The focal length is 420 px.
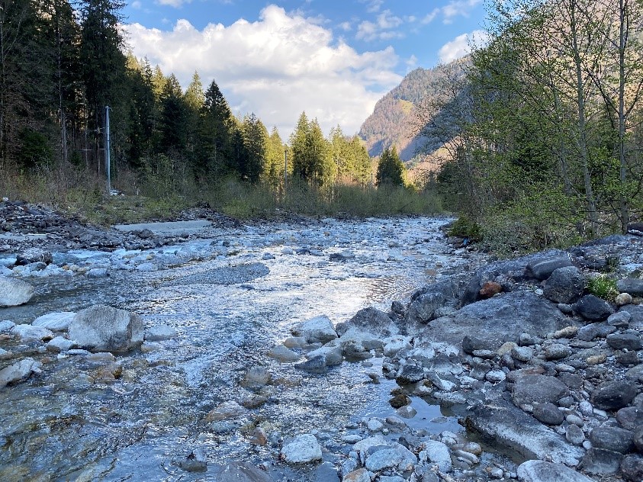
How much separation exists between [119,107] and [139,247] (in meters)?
25.9

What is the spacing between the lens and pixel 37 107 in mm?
26109

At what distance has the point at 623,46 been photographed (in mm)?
6965

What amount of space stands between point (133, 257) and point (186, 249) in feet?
7.13

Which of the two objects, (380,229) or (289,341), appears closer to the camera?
(289,341)

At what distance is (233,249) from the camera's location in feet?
45.4

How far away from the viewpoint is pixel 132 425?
3098 millimetres

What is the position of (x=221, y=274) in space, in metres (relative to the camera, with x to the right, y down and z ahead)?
(-2.23, 0.76, 9.37)

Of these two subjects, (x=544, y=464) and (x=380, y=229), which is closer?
(x=544, y=464)

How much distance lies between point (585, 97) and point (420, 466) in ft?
25.0

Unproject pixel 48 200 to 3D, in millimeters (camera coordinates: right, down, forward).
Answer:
(-9990, -1493, 15383)

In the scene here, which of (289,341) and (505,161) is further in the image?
(505,161)

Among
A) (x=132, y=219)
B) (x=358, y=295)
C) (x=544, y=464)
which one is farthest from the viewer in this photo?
(x=132, y=219)

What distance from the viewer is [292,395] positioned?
366 centimetres

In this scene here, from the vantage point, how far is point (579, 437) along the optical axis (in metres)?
2.62

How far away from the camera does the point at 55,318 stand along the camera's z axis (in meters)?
5.35

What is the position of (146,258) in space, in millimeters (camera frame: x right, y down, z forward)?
(-4524, 464, 10891)

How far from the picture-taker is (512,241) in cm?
917

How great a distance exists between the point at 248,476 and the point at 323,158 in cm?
5083

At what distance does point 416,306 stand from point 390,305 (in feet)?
3.79

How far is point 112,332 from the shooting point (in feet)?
15.4

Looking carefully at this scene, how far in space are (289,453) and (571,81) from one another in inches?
327

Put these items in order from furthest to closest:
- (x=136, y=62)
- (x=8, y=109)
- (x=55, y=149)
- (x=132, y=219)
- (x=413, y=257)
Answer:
(x=136, y=62)
(x=55, y=149)
(x=8, y=109)
(x=132, y=219)
(x=413, y=257)
